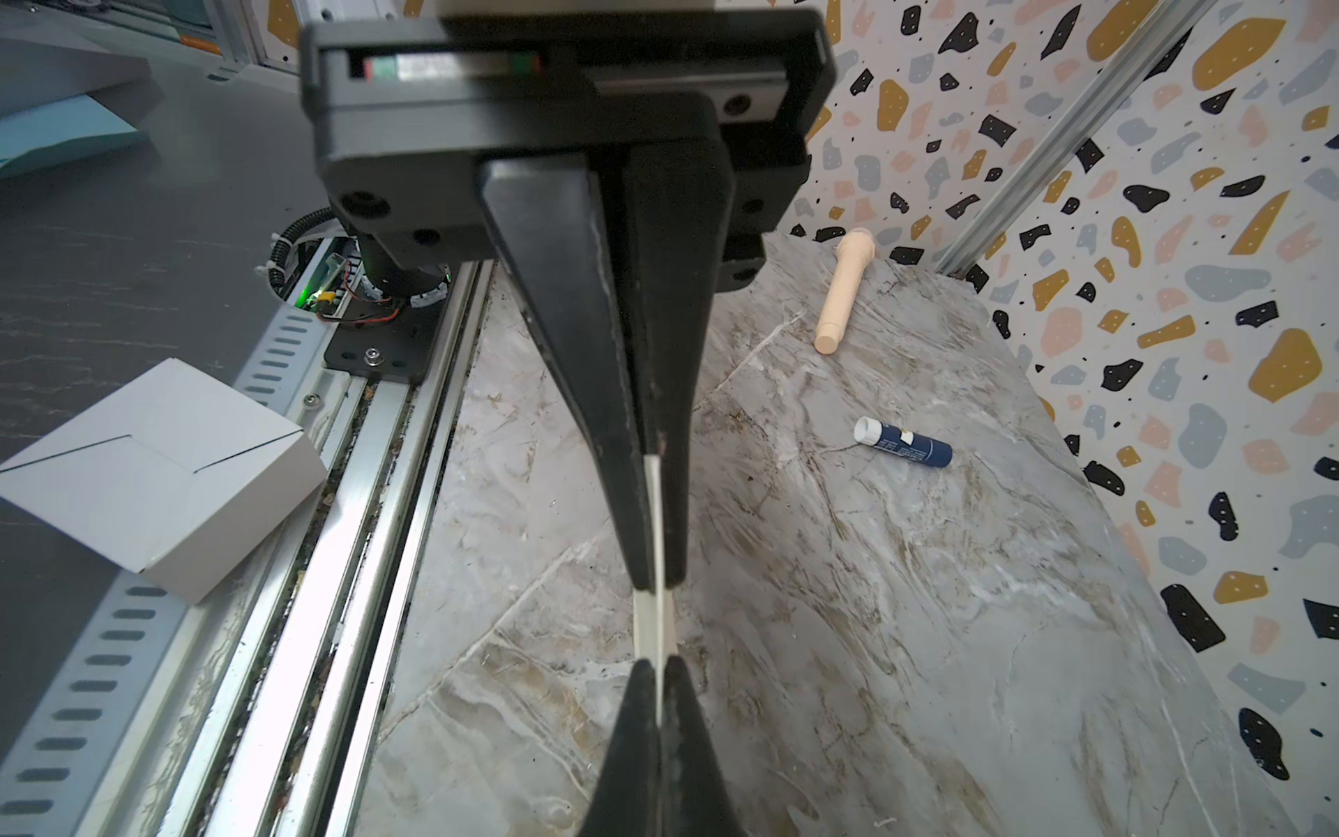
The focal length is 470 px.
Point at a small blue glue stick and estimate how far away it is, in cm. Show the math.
Position in the image: (876, 434)
Edge pixels: (855, 426), (950, 459)
Size in the image = sqrt((950 - 855)^2 + (459 - 426)^2) = 101 px
True size ≈ 10.3 cm
Depth = focal length * true size / size in the image = 470 * 10.3 / 101 = 47.9 cm
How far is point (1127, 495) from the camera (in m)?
0.544
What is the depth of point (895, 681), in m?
0.352
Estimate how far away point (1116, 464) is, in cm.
55.7
